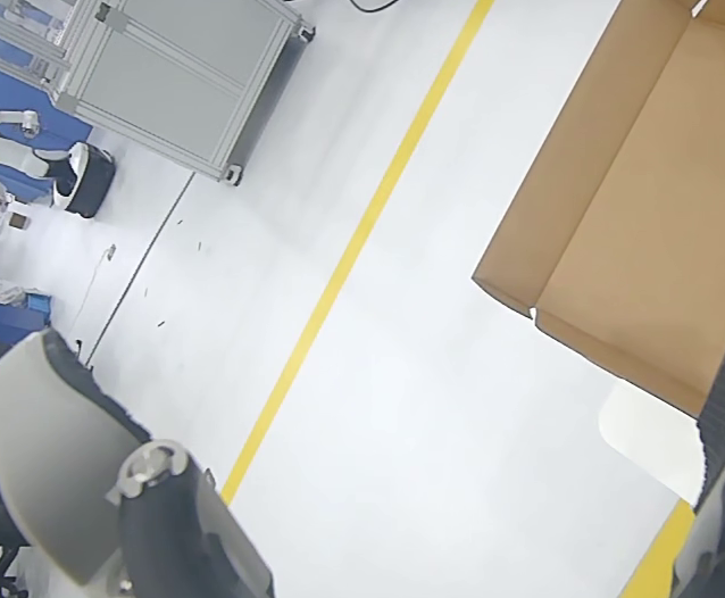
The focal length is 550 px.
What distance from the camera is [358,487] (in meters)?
1.594

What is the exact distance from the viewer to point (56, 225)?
16.659 feet

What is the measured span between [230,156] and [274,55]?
53.4 centimetres

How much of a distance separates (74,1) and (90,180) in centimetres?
208.9

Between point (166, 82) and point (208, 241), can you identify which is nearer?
point (166, 82)

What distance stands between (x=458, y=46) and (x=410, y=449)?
135.7 cm

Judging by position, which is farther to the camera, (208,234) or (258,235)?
(208,234)

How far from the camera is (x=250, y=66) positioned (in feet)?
8.832

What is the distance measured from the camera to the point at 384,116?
6.791ft

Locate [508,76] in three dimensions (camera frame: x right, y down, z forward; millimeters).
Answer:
(447, -690, 1638)

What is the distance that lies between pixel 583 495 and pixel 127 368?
2.618m

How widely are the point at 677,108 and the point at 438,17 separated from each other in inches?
70.86

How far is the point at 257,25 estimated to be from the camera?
2.642 meters

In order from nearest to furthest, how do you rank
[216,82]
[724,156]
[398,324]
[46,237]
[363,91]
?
1. [724,156]
2. [398,324]
3. [363,91]
4. [216,82]
5. [46,237]

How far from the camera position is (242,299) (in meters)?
2.429

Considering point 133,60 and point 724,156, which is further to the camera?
point 133,60

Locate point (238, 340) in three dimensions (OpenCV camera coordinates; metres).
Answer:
(-0.504, 0.171, 2.346)

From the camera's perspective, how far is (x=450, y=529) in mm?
1308

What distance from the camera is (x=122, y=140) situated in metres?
4.432

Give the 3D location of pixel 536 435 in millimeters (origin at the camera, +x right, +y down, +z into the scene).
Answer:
(399, 317, 1204)

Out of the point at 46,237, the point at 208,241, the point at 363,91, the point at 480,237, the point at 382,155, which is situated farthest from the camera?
the point at 46,237

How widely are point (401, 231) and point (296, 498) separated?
0.933 metres

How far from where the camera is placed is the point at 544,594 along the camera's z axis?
1.080 meters
